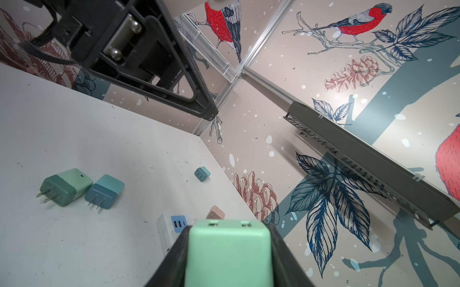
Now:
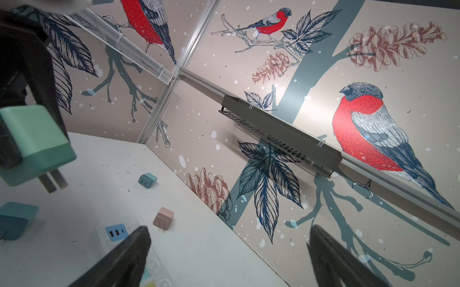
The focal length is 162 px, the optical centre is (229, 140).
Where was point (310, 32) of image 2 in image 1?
[418, 34]
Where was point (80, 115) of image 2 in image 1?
[154, 103]
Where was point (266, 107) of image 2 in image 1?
[338, 119]
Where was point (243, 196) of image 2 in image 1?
[293, 214]
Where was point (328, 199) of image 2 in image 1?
[413, 251]
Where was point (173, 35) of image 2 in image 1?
[243, 33]
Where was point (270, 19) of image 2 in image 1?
[359, 17]
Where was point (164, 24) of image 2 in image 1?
[238, 21]
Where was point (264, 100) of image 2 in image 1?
[336, 111]
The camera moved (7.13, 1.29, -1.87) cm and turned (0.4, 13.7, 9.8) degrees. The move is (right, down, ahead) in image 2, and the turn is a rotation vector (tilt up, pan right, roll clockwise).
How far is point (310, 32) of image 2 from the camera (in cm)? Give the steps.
In image 1: (418, 34)
Lens distortion: small, but non-square pixels can throw off triangulation
Estimated depth ≈ 65.5 cm
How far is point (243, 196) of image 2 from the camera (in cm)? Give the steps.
In image 1: (293, 214)
Lens distortion: small, but non-square pixels can throw off triangulation
Estimated depth ≈ 65.3 cm
